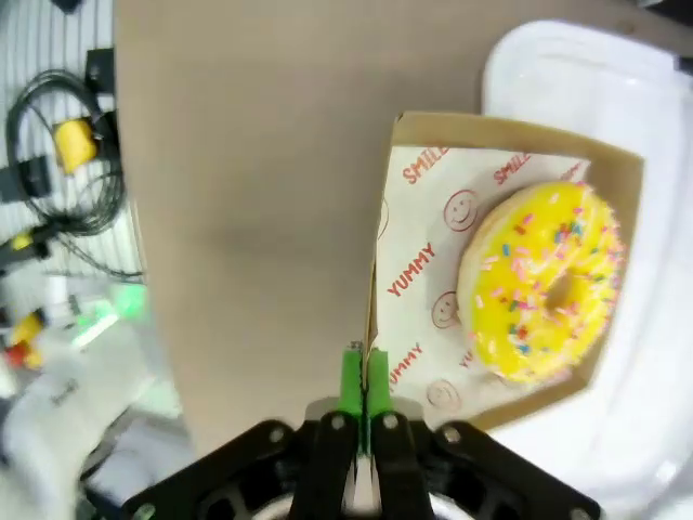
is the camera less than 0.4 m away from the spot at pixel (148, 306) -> No.
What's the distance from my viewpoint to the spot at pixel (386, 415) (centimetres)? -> Approximately 10.7 cm.
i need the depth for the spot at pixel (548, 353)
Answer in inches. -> Estimated at 6.1 in.
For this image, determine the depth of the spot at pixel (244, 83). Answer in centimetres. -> The camera is 22.9 cm from the spot at pixel (244, 83).
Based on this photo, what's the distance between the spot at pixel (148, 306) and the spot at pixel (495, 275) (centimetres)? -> Close to 49.3 cm.
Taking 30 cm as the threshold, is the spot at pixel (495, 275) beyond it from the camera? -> No.
